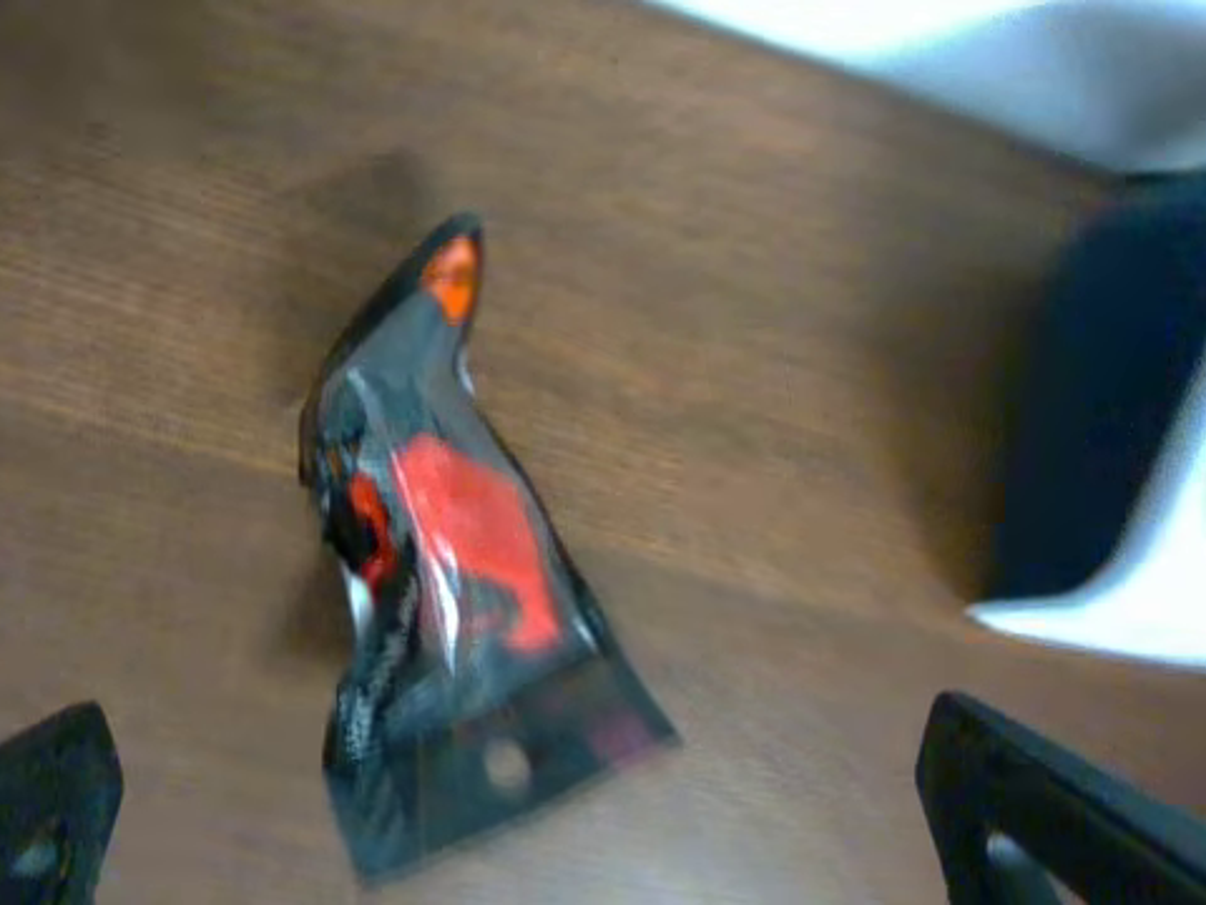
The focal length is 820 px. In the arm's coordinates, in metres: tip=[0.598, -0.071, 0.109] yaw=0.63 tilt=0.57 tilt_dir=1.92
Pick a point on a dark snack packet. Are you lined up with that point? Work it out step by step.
Dark snack packet: pixel (491, 707)
Spot straight below the gripper: (454, 643)
Error right in the image: about 0.010 m
Error up in the image: about -0.016 m
Image right, in the arm's axes = (cos(yaw), sin(yaw)) = (cos(0.63), sin(0.63)) = (0.808, 0.589)
Image up, in the arm's axes = (-sin(yaw), cos(yaw)) = (-0.589, 0.808)
Move = error right * image right + error up * image up = 0.010 * (0.808, 0.589) + (-0.016) * (-0.589, 0.808) = (0.018, -0.007) m
Goal = tip + move = (0.598, -0.071) + (0.018, -0.007) = (0.616, -0.078) m
Distance to move = sqrt(0.018^2 + (-0.007)^2) = 0.019 m
Lined up (within 0.02 m)? 0.019 < 0.02, so yes
